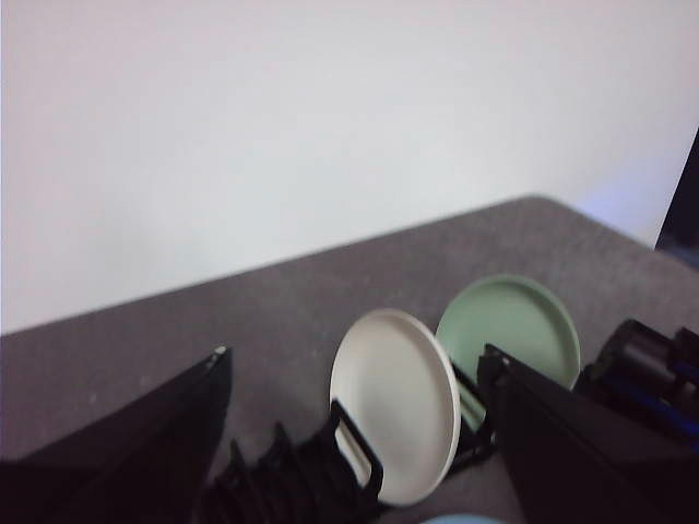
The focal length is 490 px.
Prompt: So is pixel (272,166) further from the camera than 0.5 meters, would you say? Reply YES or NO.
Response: YES

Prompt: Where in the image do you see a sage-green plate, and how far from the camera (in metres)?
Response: (510,333), 0.631 meters

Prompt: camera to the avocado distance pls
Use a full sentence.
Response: This photo doesn't show any avocado.

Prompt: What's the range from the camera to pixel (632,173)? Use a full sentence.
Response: The camera sees pixel (632,173) at a depth of 1.450 meters.

